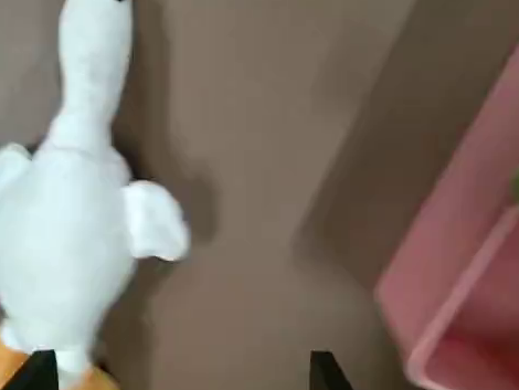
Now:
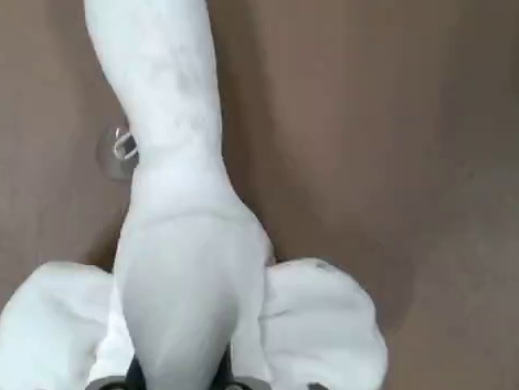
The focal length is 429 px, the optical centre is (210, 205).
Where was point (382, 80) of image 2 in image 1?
[233, 77]
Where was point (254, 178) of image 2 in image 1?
[143, 113]
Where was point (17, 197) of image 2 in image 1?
out of view
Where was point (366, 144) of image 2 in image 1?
[213, 112]
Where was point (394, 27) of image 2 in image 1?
[247, 48]
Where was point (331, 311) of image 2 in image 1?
[148, 189]
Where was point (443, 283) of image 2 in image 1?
[238, 209]
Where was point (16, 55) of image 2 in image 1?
out of view
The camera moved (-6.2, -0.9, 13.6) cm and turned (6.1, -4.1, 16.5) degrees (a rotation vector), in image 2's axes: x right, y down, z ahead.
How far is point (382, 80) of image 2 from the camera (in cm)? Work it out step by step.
Same point in image 1: (233, 77)
Lens distortion: small
Without the rotation = (233, 77) rotated by (-6.1, 4.1, -16.5) degrees = (232, 119)
Shift in x = 232 − 382 = -150 px
Pixels from centre = 232 − 210 = 22 px
Depth = (focal length × move right − pixels from centre × move ahead) / shift = (429 × (-6.2) − 22 × 13.6) / (-150) = (-2659.8 − 299.2) / (-150) = -2959 / (-150) = 19.7 cm
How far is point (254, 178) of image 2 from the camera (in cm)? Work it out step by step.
Same point in image 1: (143, 113)
Lens distortion: small
Without the rotation = (143, 113) rotated by (-6.1, 4.1, -16.5) degrees = (158, 178)
Shift in x = 158 − 254 = -96 px
Pixels from centre = 158 − 210 = -52 px
Depth = (focal length × move right − pixels from centre × move ahead) / shift = (429 × (-6.2) − (-52) × 13.6) / (-96) = (-2659.8 − (-707.2)) / (-96) = -1952.6 / (-96) = 20.3 cm
